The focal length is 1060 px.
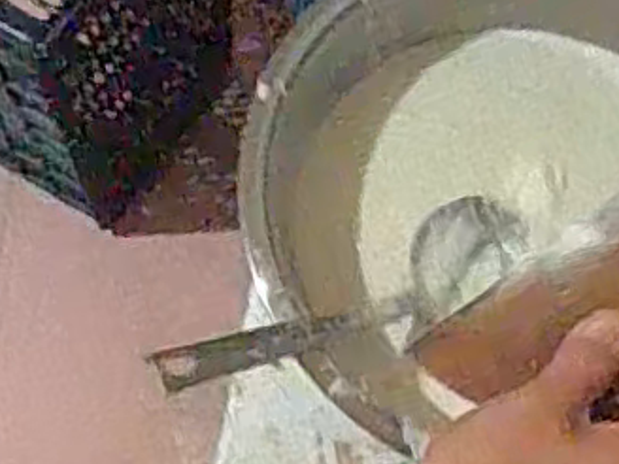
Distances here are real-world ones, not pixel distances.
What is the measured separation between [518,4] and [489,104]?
0.083 meters

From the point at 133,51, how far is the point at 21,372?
0.423 metres

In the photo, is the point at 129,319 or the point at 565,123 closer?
the point at 565,123

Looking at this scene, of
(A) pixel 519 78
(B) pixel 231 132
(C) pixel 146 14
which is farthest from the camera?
(B) pixel 231 132

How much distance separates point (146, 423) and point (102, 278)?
7.25 inches

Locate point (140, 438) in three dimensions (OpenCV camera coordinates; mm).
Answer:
(-200, 244, 1250)

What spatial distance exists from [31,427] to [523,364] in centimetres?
94.9

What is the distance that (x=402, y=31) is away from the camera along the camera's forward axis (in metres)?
0.809

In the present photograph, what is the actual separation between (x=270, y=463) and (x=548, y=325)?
371mm

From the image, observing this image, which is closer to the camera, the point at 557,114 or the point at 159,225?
the point at 557,114

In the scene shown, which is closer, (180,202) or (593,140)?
(593,140)

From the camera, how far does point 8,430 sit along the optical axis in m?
1.247

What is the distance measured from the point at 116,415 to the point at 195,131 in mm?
352

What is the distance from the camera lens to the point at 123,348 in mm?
1281

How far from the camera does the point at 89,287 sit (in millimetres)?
1285

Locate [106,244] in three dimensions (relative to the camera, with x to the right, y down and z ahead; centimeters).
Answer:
(-24.9, 1.5, 129.4)

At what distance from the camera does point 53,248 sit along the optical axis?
128.3cm

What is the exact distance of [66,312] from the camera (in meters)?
1.278

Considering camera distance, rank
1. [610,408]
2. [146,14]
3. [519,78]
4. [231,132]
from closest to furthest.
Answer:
[610,408]
[519,78]
[146,14]
[231,132]

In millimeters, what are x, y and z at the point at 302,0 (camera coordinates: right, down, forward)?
(-7, -243, 1108)

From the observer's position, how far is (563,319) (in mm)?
420

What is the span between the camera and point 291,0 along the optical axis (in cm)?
112.3

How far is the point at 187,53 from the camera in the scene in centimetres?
114.2
